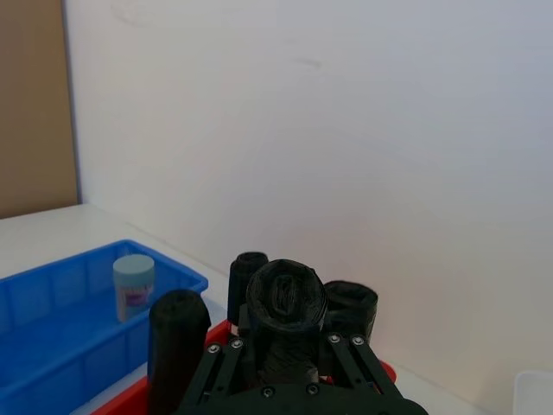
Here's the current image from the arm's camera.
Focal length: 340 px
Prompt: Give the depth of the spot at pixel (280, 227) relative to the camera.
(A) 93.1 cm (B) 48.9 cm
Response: B

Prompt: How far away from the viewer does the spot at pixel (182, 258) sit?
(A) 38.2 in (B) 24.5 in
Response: B

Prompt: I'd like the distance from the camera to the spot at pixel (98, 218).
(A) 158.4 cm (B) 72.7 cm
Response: B

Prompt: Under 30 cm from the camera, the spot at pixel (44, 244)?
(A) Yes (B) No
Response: B

